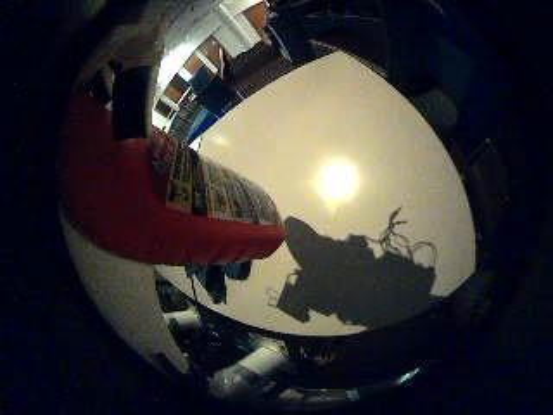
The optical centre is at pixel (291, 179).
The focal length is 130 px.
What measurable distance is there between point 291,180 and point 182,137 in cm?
428.8

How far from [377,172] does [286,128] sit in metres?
0.256

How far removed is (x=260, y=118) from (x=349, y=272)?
491 millimetres

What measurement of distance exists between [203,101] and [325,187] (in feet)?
5.674

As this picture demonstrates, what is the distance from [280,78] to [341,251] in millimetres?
639

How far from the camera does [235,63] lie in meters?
2.909

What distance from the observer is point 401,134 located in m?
0.214

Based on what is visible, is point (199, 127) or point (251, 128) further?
point (199, 127)

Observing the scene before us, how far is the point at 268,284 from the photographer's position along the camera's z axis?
220mm

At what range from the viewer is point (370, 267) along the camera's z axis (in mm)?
164

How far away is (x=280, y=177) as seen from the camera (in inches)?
11.86

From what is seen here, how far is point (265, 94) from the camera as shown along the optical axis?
0.482 meters

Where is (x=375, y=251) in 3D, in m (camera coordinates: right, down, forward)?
(0.136, 0.128, 0.171)

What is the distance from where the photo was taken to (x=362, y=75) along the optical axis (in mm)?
312

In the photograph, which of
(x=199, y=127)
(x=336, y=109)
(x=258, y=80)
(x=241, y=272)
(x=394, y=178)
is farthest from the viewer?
(x=258, y=80)

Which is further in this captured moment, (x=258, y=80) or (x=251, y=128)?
(x=258, y=80)

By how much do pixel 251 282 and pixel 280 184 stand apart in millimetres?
247

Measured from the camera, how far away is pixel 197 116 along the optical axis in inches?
65.92

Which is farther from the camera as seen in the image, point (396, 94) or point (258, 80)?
point (258, 80)

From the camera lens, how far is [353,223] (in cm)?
20.4

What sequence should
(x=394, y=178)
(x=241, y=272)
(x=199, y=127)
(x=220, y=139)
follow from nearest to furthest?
(x=394, y=178) < (x=241, y=272) < (x=220, y=139) < (x=199, y=127)

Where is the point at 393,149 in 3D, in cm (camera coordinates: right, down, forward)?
(19.6, -4.9, 21.4)

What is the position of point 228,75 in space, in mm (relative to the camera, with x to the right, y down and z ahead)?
(-1945, -2964, 2990)
